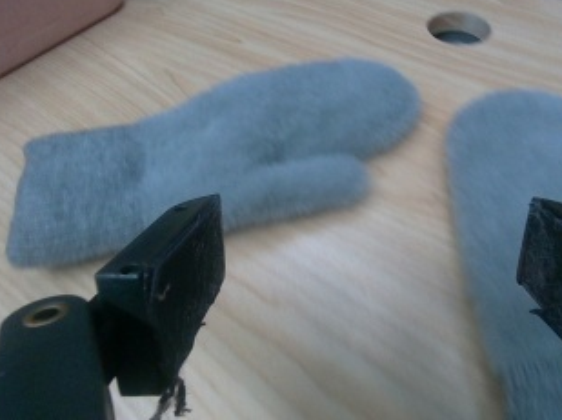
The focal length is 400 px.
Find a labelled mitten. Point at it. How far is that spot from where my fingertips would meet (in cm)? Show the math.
Where the fingertips would meet: pixel (363, 231), depth ~ 11.2 cm
Labelled mitten: pixel (266, 142), depth ~ 21.0 cm
Forward = object depth - fingertip depth = 21.0 - 11.2 = 9.8 cm
Right of the fingertips ~ -4.3 cm
Down from the fingertips ~ -4.0 cm
Straight-line distance = sqrt(forward**2 + right**2 + down**2) = sqrt(9.8**2 + (-4.3)**2 + (-4.0)**2) = 11.4 cm
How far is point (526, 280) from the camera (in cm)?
9.5
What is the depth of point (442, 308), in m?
0.179
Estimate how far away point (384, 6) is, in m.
0.339
